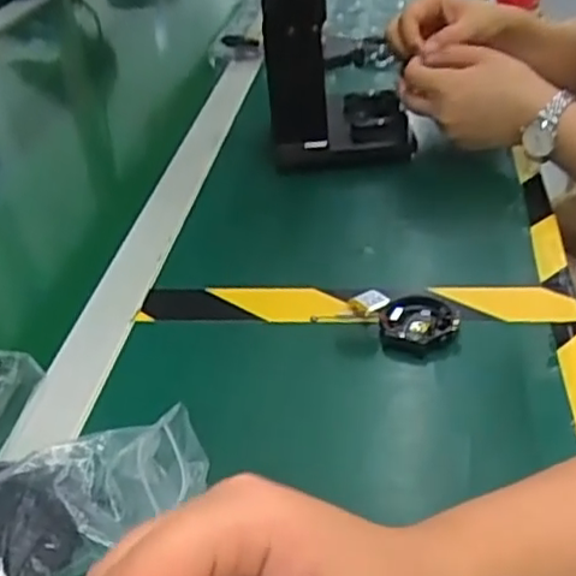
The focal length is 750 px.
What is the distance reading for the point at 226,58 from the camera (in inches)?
36.95

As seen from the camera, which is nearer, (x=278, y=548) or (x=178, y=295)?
(x=278, y=548)

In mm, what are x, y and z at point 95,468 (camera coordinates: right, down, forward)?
(-95, 90, 374)

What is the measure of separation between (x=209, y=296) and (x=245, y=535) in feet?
1.150

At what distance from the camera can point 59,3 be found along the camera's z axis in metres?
1.375

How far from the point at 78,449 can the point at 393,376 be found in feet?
0.630

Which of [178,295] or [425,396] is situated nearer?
[425,396]

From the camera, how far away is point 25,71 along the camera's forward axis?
70.42 inches

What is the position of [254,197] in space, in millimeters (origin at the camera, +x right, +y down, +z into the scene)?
(-29, -79, 674)

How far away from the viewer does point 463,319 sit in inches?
19.20

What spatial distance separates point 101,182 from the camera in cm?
178.1

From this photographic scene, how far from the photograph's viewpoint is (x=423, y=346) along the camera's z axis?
1.526 feet

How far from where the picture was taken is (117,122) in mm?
1641

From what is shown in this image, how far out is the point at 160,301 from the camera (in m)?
0.540

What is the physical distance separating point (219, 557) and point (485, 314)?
0.333 metres

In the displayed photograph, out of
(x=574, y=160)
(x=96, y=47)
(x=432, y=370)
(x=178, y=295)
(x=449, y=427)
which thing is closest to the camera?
(x=449, y=427)

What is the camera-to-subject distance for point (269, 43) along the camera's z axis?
675 millimetres

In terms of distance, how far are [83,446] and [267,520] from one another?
19.6 centimetres

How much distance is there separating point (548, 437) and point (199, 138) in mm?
485

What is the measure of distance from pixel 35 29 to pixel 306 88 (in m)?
0.793

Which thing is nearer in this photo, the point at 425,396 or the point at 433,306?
the point at 425,396

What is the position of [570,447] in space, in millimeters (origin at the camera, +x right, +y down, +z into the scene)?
(155, 88, 401)

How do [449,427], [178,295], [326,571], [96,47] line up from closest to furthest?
[326,571]
[449,427]
[178,295]
[96,47]
